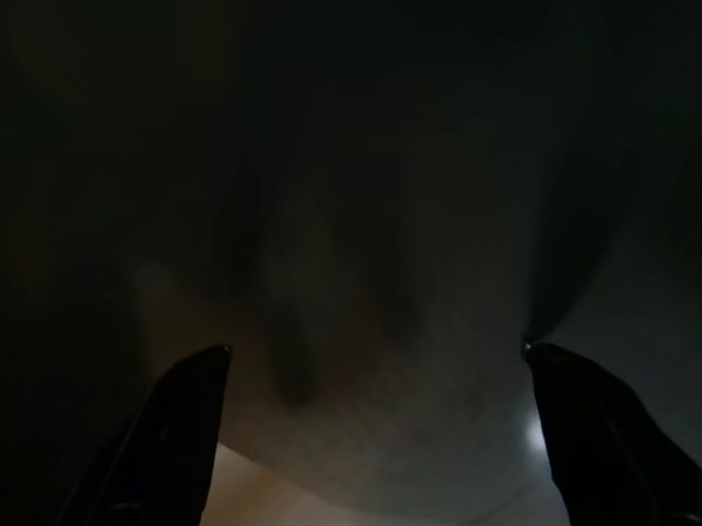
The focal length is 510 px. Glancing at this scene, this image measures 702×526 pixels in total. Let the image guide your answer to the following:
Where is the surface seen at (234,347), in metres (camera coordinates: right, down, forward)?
(-0.030, 0.021, 0.124)

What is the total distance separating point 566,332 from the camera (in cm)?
10.9

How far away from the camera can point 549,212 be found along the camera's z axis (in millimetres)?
86

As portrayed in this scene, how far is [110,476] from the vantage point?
0.066 meters

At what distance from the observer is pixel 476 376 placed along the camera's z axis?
12.5 cm

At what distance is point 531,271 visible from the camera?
0.321 feet

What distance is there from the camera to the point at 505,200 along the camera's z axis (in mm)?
85

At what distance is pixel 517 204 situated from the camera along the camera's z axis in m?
0.085

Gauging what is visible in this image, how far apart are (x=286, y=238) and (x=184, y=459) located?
0.142 ft

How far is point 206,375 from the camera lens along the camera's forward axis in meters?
0.095

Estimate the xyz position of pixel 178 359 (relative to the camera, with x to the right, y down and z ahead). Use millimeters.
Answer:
(-44, 24, 124)

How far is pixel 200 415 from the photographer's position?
0.091 m

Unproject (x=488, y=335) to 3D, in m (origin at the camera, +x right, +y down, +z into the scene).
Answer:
(0.031, 0.016, 0.114)
